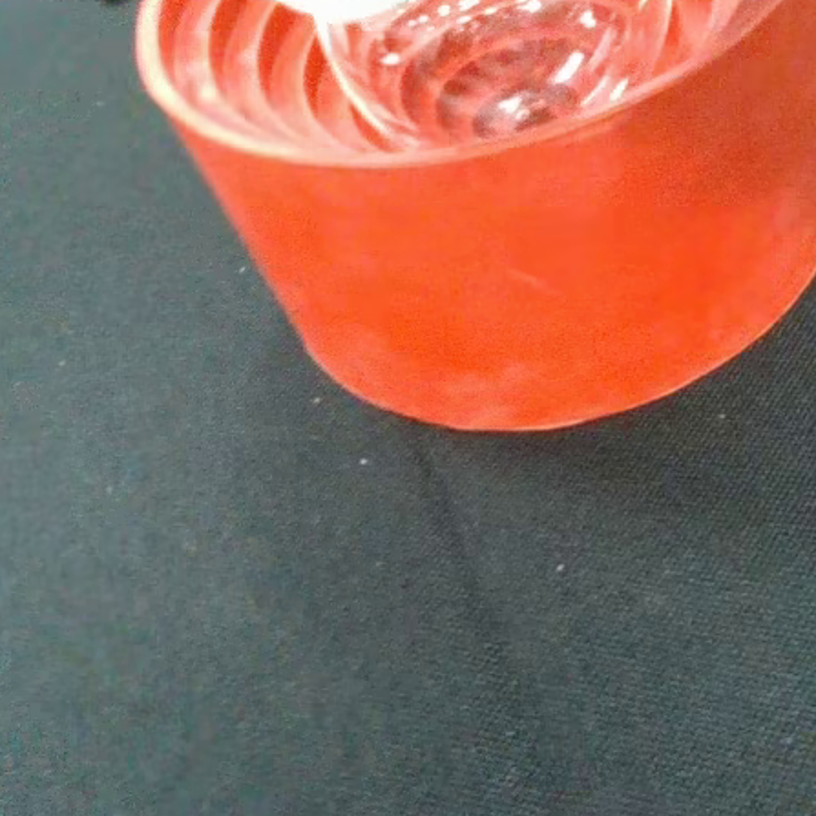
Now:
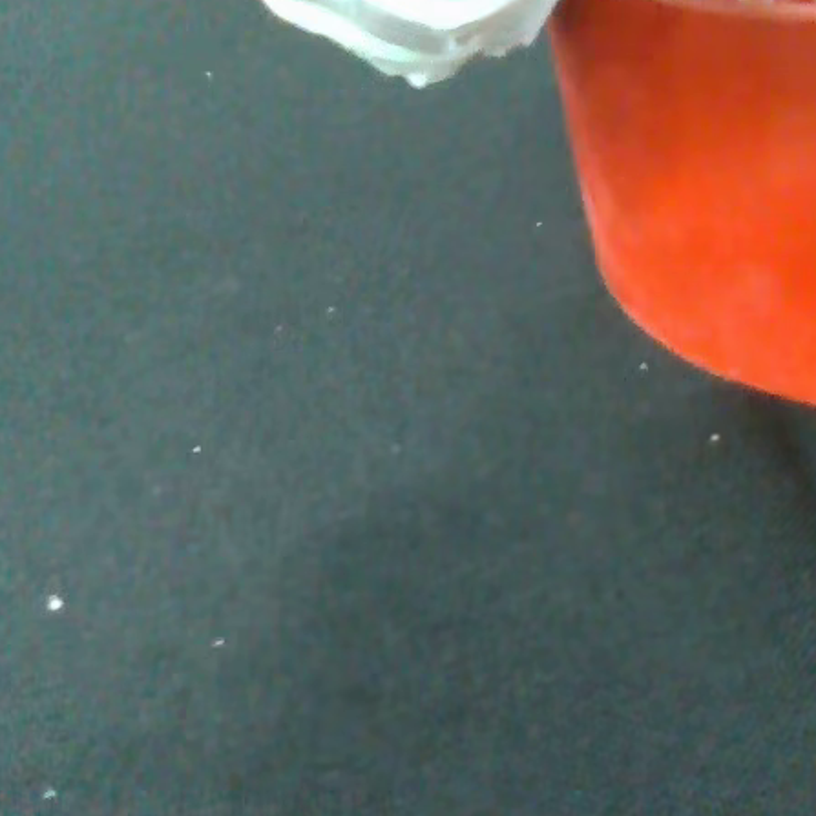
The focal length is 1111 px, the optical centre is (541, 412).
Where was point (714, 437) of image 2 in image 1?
[363, 461]
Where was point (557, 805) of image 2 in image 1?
[217, 778]
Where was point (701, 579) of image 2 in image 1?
[343, 582]
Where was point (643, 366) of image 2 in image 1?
[316, 400]
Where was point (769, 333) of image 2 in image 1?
[391, 374]
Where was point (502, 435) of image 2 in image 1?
[200, 469]
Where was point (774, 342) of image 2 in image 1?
[398, 381]
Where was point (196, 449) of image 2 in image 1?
out of view
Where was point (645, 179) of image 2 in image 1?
[271, 259]
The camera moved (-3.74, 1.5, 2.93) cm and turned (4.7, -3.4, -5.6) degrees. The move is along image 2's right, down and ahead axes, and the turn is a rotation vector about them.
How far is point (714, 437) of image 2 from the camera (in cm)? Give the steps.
Same point in image 1: (363, 461)
Lens distortion: small
With the camera's turn undone = (363, 461) rotated by (-4.7, 3.4, 5.6) degrees = (421, 538)
Disparity in x = 421 - 714 = -293 px
Pixels from centre = 421 - 541 = -120 px
Depth = (focal length · move right - pixels from centre · move ahead) / disparity = (1111 · (-3.74) - (-120) · 2.93) / (-293) = (-4155.14 - (-351.6)) / (-293) = -3803.54 / (-293) = 13.0 cm
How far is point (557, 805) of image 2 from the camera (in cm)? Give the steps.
Same point in image 1: (217, 778)
Lens distortion: small
With the camera's turn undone = (217, 778) rotated by (-4.7, 3.4, 5.6) degrees = (240, 844)
Disparity in x = 240 - 557 = -317 px
Pixels from centre = 240 - 541 = -301 px
Depth = (focal length · move right - pixels from centre · move ahead) / disparity = (1111 · (-3.74) - (-301) · 2.93) / (-317) = (-4155.14 - (-881.93)) / (-317) = -3273.21 / (-317) = 10.3 cm
